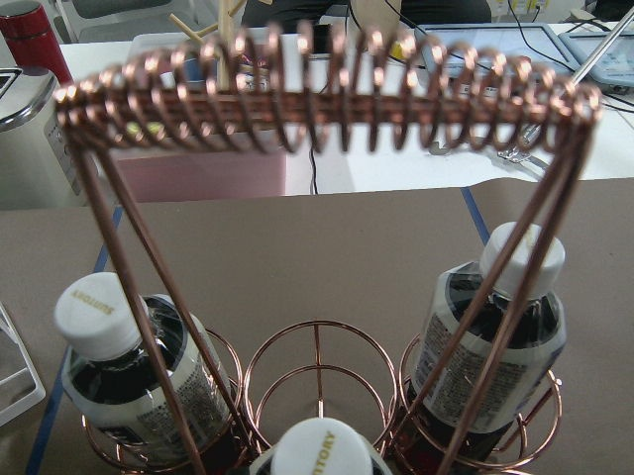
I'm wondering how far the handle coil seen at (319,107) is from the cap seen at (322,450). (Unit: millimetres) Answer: 105 millimetres
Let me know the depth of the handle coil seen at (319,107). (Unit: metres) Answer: 0.076 metres
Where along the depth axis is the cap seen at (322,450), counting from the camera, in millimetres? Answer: 138 millimetres
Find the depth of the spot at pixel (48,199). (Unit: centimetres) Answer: 57.7 centimetres
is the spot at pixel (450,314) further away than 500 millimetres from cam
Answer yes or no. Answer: no
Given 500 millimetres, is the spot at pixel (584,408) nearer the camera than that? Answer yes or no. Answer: yes
